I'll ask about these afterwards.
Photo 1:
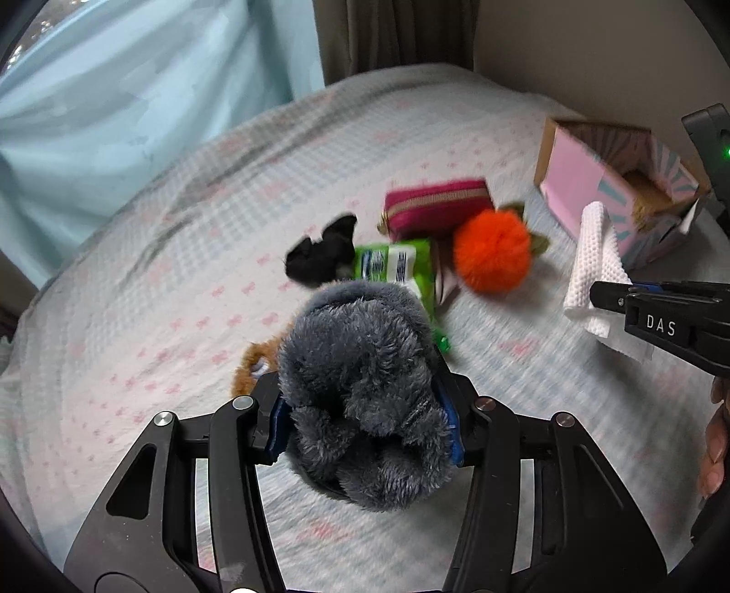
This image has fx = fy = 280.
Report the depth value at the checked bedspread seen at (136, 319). About 0.259m
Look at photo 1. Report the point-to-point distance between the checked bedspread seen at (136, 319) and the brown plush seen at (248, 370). About 0.207m
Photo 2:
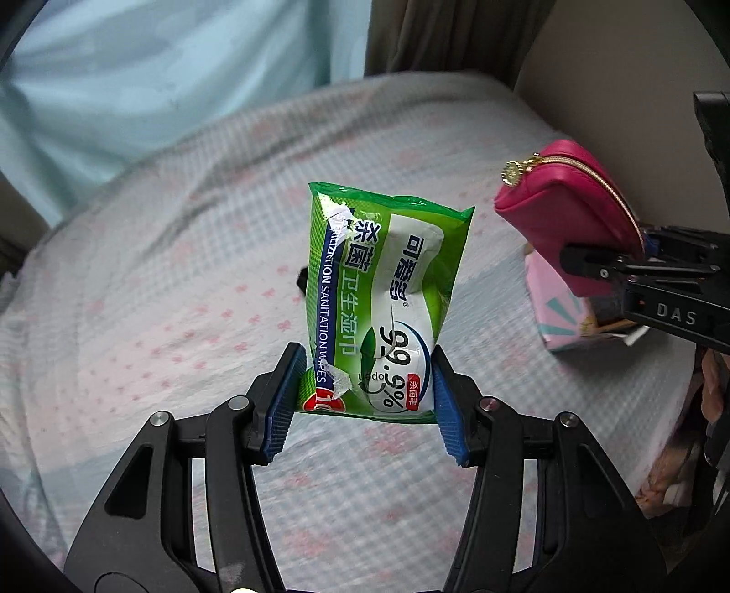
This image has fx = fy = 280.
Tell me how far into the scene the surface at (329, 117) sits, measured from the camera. About 0.451m
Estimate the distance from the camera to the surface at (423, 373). About 0.097m
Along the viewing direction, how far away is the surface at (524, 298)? About 0.328m
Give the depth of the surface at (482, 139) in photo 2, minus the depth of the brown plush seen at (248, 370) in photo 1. 0.283m
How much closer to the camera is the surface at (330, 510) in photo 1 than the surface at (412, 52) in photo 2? 0.371m
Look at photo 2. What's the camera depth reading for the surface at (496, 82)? About 0.597m
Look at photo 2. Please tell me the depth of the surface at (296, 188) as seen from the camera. About 0.394m
